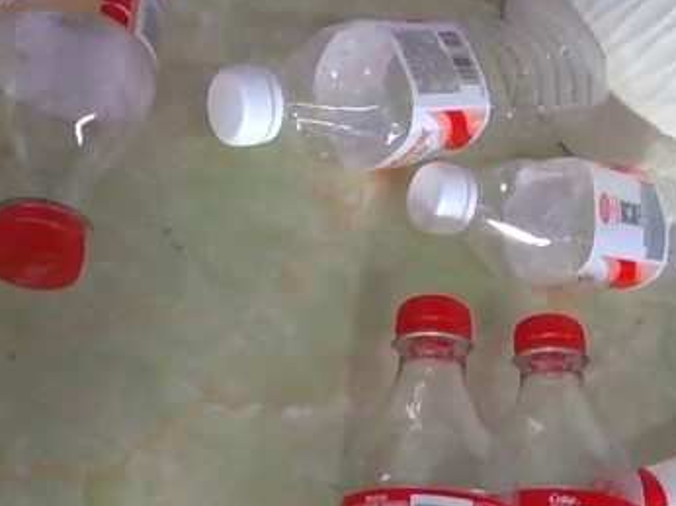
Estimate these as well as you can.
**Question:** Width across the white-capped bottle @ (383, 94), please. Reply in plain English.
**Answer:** The real-world width of the white-capped bottle @ (383, 94) is close to 6.2 centimeters.

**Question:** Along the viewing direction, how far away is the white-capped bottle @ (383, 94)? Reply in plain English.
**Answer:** From the lens, the white-capped bottle @ (383, 94) is about 32.2 centimeters away.

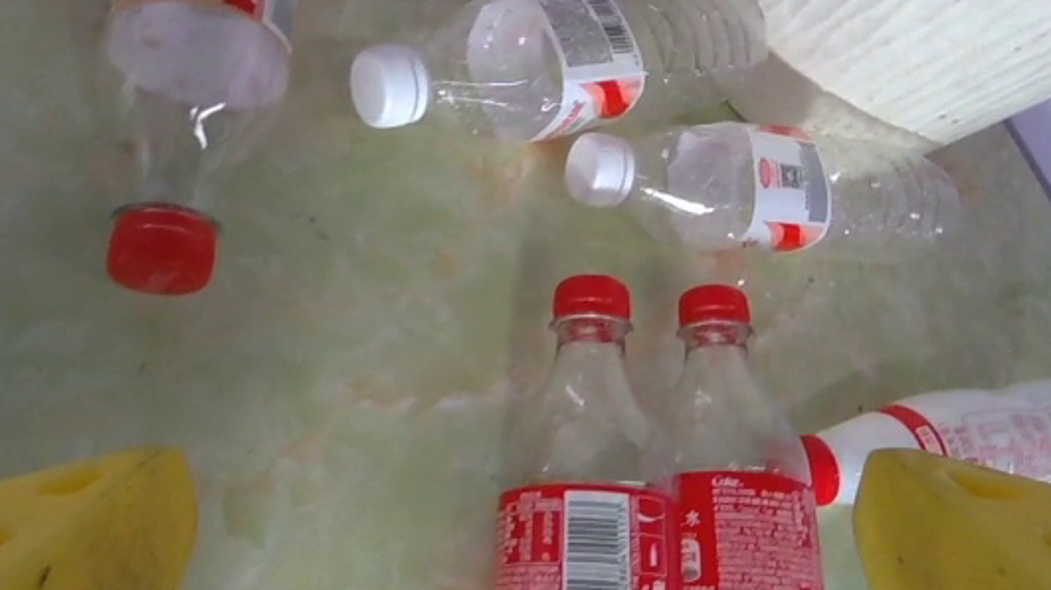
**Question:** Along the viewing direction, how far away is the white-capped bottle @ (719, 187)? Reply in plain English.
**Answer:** From the lens, the white-capped bottle @ (719, 187) is about 34.8 centimeters away.

